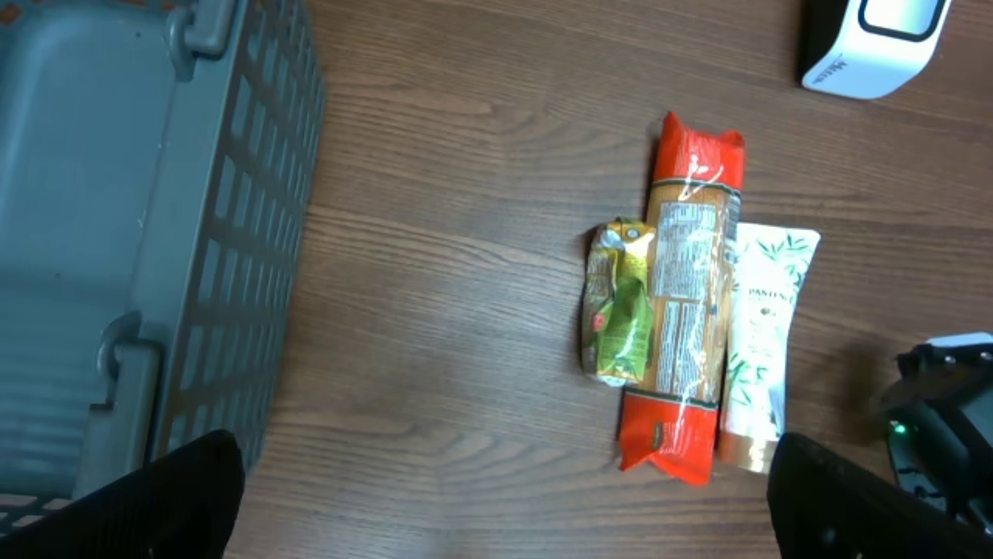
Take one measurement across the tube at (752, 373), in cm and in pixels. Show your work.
Physical size ≈ 21.0 cm
Edge pixels: (735, 464), (780, 226)
Size in pixels = sqrt((780 - 735)^2 + (464 - 226)^2) = 242 px
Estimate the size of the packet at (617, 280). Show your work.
Physical size ≈ 12.8 cm
Edge pixels: (616, 385), (619, 219)
Size in pixels = sqrt((619 - 616)^2 + (385 - 219)^2) = 166 px
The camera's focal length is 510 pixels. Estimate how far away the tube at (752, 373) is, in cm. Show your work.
Distance from the camera = focal length * physical size / size in pixels = 510 * 21.0 / 242 = 44.3 cm
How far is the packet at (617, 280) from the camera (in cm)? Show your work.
Distance from the camera = focal length * physical size / size in pixels = 510 * 12.8 / 166 = 39.3 cm
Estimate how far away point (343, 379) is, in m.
0.418
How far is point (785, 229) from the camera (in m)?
0.448
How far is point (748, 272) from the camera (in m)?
0.435
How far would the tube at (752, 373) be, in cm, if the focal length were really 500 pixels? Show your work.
Distance from the camera = focal length * physical size / size in pixels = 500 * 21.0 / 242 = 43.4 cm
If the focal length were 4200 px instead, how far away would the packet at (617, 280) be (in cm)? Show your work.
Distance from the camera = focal length * physical size / size in pixels = 4200 * 12.8 / 166 = 323.9 cm
